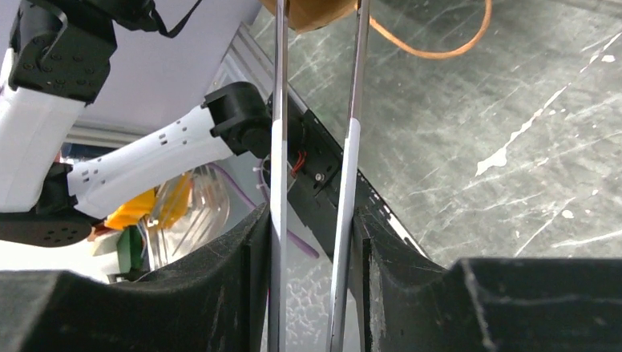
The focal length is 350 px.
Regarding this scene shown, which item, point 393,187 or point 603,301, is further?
point 393,187

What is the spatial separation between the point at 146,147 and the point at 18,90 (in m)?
0.153

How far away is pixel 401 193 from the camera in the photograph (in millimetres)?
422

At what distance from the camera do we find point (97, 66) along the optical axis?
295 millimetres

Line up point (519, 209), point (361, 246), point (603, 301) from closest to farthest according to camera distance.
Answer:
point (603, 301)
point (361, 246)
point (519, 209)

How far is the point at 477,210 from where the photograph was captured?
0.359 m

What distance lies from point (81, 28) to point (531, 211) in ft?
1.366

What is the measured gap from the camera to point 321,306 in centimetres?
49.3

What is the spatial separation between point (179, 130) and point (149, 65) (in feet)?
0.989

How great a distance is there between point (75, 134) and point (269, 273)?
2.200 feet

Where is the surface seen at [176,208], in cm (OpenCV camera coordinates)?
(-30.8, 7.5, 81.5)

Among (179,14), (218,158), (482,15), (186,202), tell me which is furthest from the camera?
(186,202)

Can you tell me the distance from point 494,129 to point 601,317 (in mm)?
368

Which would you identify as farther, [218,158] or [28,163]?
[218,158]

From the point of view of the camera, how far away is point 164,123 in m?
0.767

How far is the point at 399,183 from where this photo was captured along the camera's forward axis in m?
0.425

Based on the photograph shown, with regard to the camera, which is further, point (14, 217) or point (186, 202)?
point (186, 202)

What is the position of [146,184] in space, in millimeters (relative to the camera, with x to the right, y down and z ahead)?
(-211, 11, 457)

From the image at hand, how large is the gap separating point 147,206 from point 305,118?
1.821ft

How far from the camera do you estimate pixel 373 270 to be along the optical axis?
83 millimetres

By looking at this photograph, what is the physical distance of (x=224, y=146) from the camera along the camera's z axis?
1.461 feet

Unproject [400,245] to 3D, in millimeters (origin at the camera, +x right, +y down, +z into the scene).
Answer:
(25, 19, 96)

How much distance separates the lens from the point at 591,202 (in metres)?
0.291
